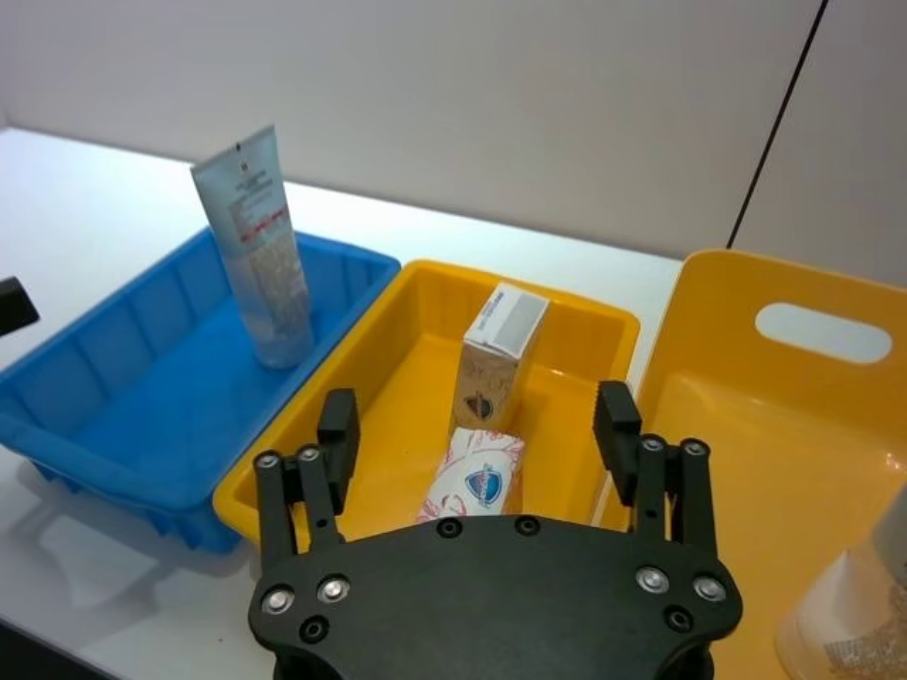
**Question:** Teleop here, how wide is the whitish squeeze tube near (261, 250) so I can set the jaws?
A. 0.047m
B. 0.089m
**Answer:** A

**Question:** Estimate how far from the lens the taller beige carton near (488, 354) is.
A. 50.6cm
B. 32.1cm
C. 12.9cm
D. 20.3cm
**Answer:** B

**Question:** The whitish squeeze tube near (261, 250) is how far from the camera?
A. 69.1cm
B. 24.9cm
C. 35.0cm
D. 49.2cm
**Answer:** C

